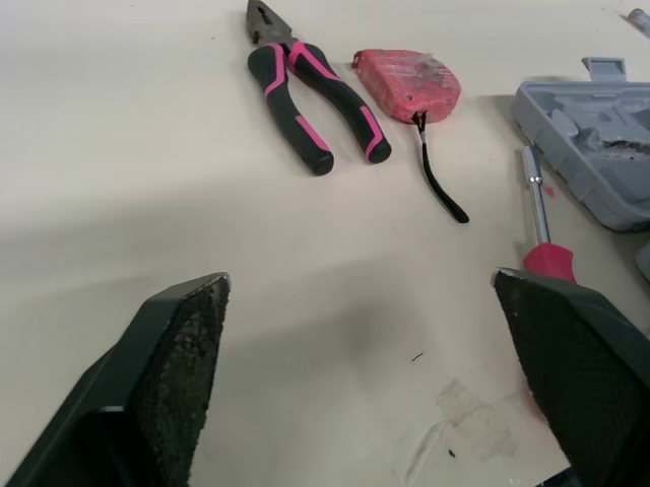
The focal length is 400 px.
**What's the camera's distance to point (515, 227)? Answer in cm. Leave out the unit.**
20.5

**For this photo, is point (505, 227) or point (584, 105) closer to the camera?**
point (505, 227)

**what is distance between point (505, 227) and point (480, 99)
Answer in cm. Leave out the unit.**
11.3

